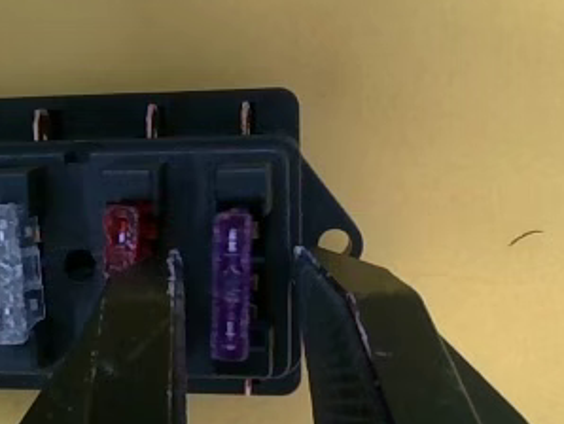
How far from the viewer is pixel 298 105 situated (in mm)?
128

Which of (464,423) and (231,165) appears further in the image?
(231,165)

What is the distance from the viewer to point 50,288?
0.113 meters

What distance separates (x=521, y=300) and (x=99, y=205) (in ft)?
0.251

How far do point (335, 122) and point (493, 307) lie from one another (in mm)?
43

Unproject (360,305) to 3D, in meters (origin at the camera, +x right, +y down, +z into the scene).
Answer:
(0.008, 0.010, 0.081)

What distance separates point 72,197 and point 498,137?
7.5 cm

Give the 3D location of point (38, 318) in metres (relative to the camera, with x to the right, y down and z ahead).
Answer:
(-0.037, 0.016, 0.112)

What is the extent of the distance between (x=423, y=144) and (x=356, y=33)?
0.076 ft

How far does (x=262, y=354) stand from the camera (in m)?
0.114

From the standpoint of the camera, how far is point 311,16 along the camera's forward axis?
135 millimetres

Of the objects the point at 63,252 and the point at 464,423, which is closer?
the point at 464,423

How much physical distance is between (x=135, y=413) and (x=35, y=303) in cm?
5.3

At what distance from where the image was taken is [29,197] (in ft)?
0.364

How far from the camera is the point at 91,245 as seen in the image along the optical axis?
0.375 feet

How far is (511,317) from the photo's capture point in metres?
0.139

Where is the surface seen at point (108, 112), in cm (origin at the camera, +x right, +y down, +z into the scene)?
(-3.0, -1.7, 12.7)

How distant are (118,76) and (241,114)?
0.025 meters

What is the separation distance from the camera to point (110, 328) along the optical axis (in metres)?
0.074

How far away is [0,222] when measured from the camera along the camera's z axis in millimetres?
109

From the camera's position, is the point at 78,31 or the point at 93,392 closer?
the point at 93,392
